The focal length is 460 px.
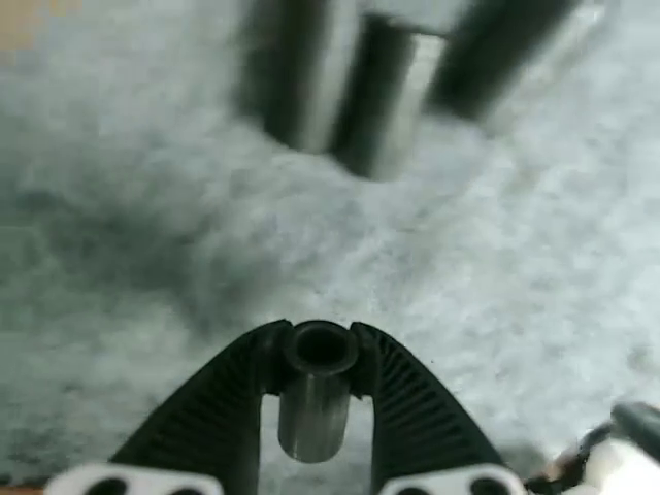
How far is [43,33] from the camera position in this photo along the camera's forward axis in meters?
0.101

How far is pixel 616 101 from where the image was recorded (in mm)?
125

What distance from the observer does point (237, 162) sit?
0.395ft

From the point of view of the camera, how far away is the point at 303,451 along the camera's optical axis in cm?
11.4

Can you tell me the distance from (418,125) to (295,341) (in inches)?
2.33

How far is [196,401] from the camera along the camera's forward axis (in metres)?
0.088

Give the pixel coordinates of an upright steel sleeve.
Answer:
(315,414)

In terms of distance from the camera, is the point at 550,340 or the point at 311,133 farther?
the point at 550,340

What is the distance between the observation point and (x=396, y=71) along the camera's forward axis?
101mm

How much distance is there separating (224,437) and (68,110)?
0.083m

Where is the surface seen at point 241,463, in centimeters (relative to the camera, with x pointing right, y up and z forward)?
(-1.8, -3.8, 8.2)

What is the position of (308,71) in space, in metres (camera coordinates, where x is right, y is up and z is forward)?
(-0.008, 0.039, 0.104)

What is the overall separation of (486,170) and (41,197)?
118 mm

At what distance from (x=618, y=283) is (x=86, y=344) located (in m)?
0.175

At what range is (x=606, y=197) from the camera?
140 millimetres

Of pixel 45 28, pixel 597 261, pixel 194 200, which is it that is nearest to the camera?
pixel 45 28

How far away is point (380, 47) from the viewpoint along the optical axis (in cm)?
10.3

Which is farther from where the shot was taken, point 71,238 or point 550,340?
point 550,340
